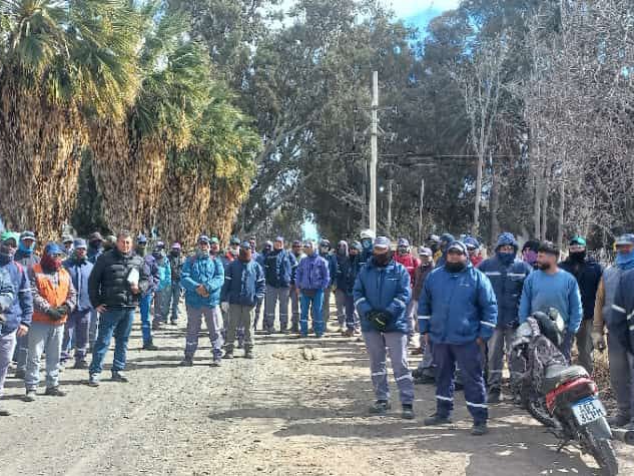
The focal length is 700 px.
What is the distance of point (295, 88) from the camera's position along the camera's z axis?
3786 cm

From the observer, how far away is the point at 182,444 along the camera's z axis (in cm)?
651

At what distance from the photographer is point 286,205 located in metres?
43.2

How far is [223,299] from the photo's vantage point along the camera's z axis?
11.4m

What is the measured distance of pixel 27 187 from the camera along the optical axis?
42.2 feet

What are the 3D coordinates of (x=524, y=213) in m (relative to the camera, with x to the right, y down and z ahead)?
(11.08, -1.30, 38.77)

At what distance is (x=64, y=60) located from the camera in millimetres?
13010

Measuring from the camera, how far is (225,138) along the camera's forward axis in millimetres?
23657

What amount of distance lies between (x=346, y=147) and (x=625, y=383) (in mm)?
32888

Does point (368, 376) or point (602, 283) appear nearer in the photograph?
point (602, 283)

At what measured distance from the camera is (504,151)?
39.6m

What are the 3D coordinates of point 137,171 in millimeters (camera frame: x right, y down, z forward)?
(-4779, -1764, 18264)

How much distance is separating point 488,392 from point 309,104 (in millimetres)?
31119

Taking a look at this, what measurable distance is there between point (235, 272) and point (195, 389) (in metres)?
2.59

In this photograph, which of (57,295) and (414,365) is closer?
(57,295)

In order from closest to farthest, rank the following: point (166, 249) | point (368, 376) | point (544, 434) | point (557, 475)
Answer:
point (557, 475), point (544, 434), point (368, 376), point (166, 249)

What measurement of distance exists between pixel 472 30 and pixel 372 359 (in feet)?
120

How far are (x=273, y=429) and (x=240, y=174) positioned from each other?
2014cm

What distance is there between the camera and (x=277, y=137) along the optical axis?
38.1 metres

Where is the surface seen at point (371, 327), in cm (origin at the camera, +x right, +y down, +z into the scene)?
(58, 98, 775)

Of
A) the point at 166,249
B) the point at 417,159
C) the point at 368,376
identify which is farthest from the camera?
the point at 417,159

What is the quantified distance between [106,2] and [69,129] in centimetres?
267

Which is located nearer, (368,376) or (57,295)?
(57,295)
